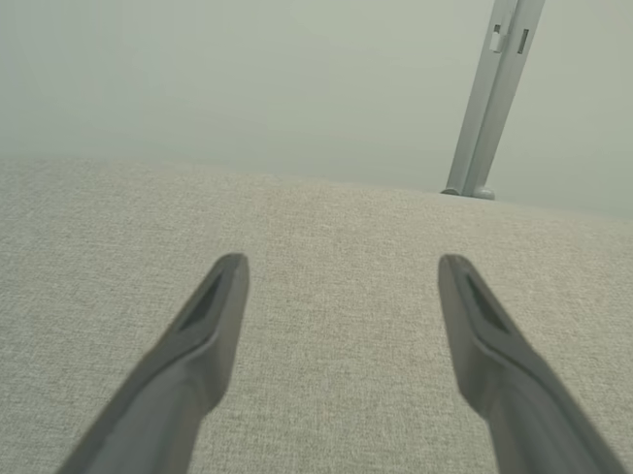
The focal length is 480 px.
Question: depth from camera for the surface at (40, 412)
Report lengths in m. A rough figure will do. Just the number.
Answer: 0.21

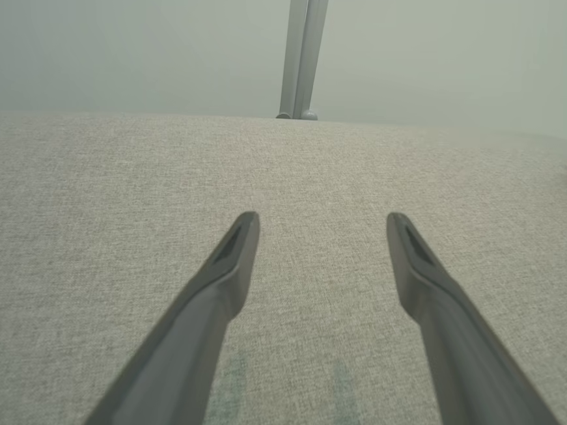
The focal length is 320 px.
Question: depth from camera for the surface at (431, 193)
Report lengths in m. A rough figure will do. Just the number.
Answer: 0.26

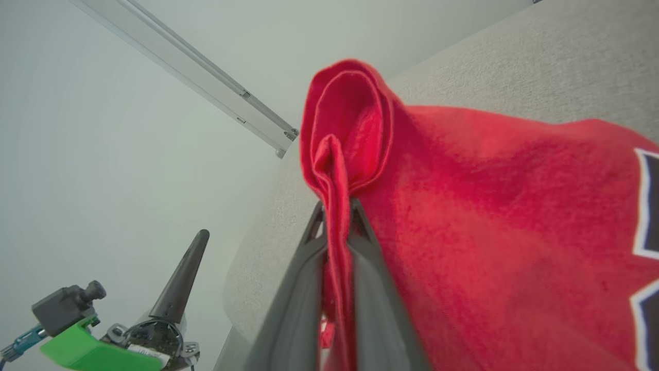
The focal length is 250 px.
Question: depth from camera for the surface at (214, 107)
Report lengths in m. A rough figure will do. Just the number.
Answer: 0.98

